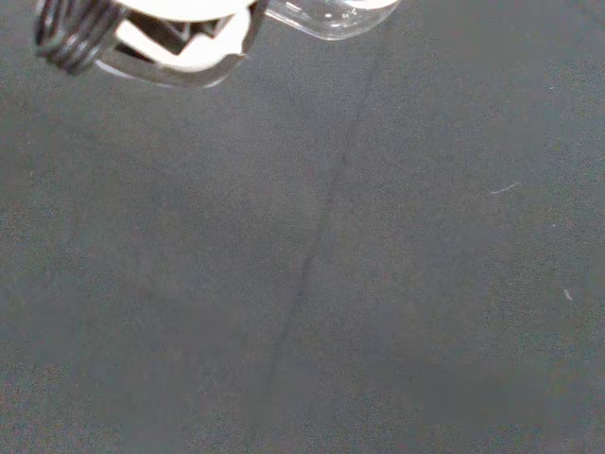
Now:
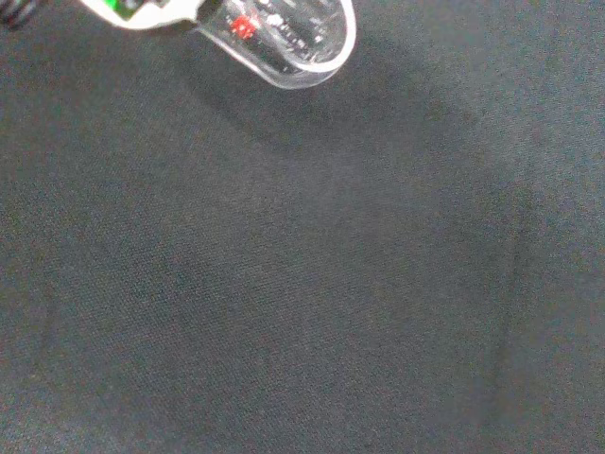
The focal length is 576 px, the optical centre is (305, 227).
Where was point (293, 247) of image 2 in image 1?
[206, 202]
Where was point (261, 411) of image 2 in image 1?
[181, 283]
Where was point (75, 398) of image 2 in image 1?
[87, 264]
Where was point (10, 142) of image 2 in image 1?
[56, 128]
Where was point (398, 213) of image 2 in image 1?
[266, 190]
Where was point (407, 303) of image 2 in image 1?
[265, 238]
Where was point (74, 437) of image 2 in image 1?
[85, 282]
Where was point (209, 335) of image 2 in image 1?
[157, 242]
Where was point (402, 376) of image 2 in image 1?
[257, 275]
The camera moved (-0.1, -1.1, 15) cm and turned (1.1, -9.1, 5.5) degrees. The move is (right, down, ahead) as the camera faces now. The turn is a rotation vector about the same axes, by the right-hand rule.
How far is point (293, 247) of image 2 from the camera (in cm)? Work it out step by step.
Match in image 1: (206, 202)
Lens distortion: small
Without the rotation = (206, 202) rotated by (-1.1, 9.1, -5.5) degrees = (297, 218)
Parallax in y = 218 − 247 = -29 px
Pixels from centre = 218 − 227 = -9 px
Depth = (focal length × move down − pixels from centre × move ahead) ÷ parallax = (576 × (-1.1) − (-9) × 15) ÷ (-29) = (-633.6 − (-135)) ÷ (-29) = -498.6 ÷ (-29) = 17.2 cm
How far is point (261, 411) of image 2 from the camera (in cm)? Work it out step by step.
Match in image 1: (181, 283)
Lens distortion: small
Without the rotation = (181, 283) rotated by (-1.1, 9.1, -5.5) degrees = (280, 300)
Parallax in y = 300 − 411 = -111 px
Pixels from centre = 300 − 227 = 73 px
Depth = (focal length × move down − pixels from centre × move ahead) ÷ parallax = (576 × (-1.1) − 73 × 15) ÷ (-111) = (-633.6 − 1095) ÷ (-111) = -1728.6 ÷ (-111) = 15.6 cm
